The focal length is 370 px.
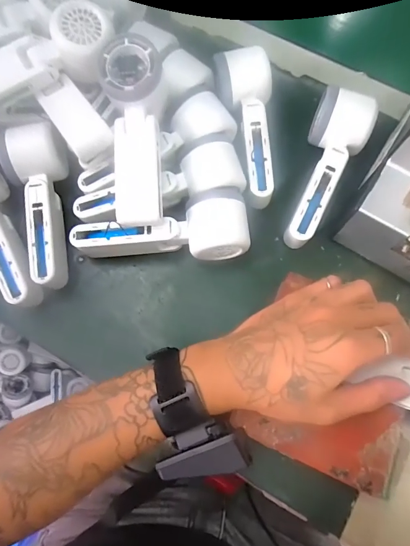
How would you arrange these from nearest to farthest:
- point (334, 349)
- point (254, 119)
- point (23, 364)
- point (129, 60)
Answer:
point (334, 349)
point (129, 60)
point (254, 119)
point (23, 364)

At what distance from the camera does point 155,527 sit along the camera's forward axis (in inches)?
16.42

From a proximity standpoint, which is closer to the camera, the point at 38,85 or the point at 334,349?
the point at 334,349

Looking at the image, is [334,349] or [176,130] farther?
[176,130]

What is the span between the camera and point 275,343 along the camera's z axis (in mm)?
269

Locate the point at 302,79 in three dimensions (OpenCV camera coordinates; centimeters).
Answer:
(10.9, -21.6, 41.7)

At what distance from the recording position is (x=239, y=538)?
43.3 centimetres

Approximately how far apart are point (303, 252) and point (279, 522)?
0.346 meters

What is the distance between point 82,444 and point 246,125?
317 mm

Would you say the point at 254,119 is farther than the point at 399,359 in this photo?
Yes

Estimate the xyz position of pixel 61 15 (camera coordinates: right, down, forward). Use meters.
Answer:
(-0.129, -0.231, 0.335)

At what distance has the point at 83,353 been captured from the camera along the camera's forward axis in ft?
1.182

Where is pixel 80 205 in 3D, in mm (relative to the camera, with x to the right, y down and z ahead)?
(-119, -65, 359)

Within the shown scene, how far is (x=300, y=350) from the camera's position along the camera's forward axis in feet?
0.849

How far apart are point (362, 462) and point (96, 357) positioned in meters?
0.248

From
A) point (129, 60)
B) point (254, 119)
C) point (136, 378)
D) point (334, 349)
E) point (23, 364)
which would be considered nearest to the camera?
point (334, 349)

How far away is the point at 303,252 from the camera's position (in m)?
0.382

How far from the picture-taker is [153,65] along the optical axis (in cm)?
32.8

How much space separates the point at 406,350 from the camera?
28.7cm

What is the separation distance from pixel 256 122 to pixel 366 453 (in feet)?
1.023

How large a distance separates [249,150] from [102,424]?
0.909 ft

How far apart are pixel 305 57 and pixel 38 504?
511 mm

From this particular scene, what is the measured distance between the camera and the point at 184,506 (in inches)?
17.82
